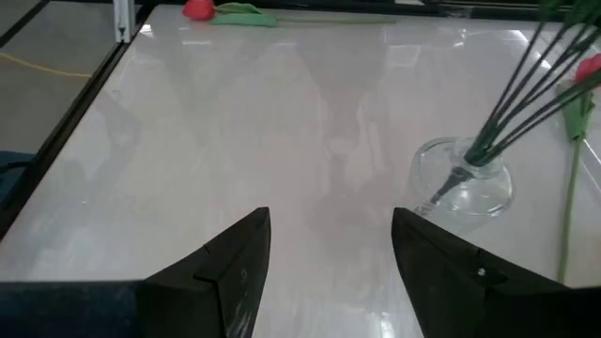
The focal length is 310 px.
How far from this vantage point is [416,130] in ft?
1.144

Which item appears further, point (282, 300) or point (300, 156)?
point (300, 156)

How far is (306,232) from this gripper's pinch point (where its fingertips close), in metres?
0.166

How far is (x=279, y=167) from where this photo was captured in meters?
0.312

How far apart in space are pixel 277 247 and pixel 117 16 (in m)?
0.403

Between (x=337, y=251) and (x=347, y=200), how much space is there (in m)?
0.052

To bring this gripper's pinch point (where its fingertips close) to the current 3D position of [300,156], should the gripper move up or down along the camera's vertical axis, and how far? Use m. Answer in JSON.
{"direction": "up", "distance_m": 0.033}

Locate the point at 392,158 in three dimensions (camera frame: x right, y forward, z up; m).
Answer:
(0.095, 0.323, 0.013)

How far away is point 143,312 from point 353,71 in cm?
41.1

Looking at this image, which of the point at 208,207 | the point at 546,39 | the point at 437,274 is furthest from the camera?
the point at 546,39

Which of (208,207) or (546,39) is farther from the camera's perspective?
(546,39)

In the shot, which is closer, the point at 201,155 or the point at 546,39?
the point at 201,155

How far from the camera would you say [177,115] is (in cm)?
35.3

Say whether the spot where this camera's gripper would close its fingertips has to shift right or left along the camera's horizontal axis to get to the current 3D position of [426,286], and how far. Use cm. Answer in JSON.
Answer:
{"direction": "right", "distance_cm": 2.2}

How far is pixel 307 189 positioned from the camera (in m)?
0.298

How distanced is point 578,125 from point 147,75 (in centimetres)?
52.9

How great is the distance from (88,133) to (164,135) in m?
0.085

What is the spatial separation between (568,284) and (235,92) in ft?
1.253

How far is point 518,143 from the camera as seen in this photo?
0.340 m

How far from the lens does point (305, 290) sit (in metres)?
0.241

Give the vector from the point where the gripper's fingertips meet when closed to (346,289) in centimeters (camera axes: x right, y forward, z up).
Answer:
(2.4, 13.3, -7.7)

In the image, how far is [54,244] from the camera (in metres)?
0.258

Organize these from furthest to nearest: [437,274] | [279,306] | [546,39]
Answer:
[546,39]
[279,306]
[437,274]

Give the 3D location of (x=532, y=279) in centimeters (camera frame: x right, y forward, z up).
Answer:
(4.6, 6.0, -2.2)

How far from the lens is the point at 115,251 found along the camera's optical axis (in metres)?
0.256

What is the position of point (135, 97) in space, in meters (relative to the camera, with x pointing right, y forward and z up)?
(-0.207, 0.369, 0.089)

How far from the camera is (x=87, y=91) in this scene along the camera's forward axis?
37.2cm
